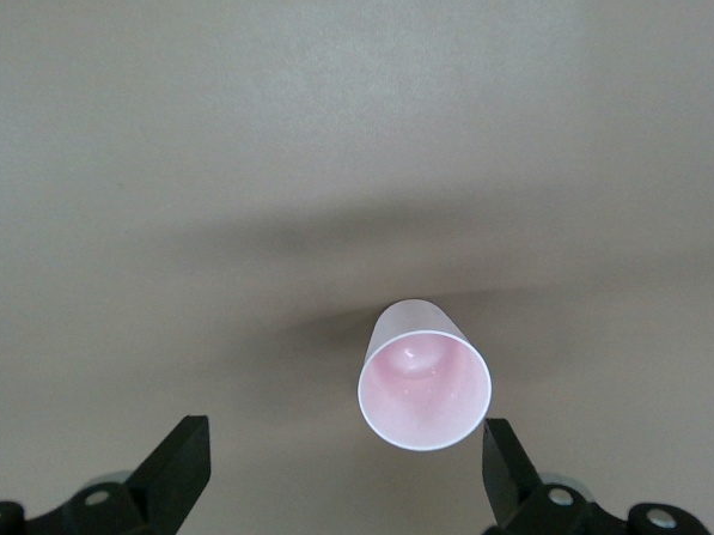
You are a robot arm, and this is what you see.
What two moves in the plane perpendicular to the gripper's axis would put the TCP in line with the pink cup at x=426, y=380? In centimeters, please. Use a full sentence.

It's 4 centimeters to the right and 4 centimeters down in the gripper's frame.

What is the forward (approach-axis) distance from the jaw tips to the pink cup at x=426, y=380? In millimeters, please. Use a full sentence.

Along the gripper's pointing direction, the pink cup at x=426, y=380 lies ahead of the fingertips by 160 millimeters.

